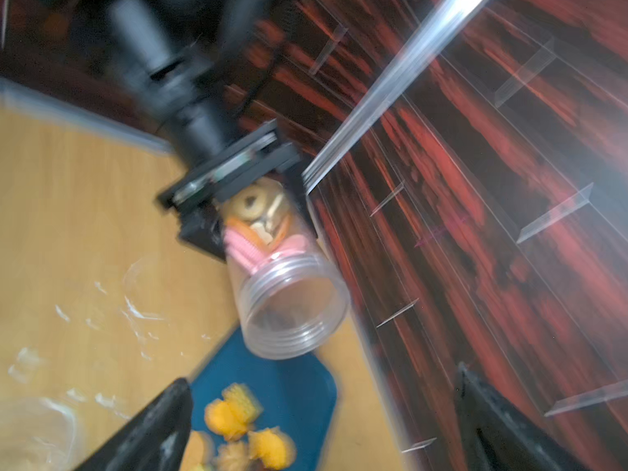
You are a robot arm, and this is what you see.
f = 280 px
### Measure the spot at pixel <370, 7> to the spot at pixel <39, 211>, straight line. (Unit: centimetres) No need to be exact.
approx. 66 cm

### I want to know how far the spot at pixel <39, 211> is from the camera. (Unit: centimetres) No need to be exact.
approx. 37 cm

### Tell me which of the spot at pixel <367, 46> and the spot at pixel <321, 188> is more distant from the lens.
the spot at pixel <321, 188>

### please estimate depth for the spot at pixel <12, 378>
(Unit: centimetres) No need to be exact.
approx. 28 cm

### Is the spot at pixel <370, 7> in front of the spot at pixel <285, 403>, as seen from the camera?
no

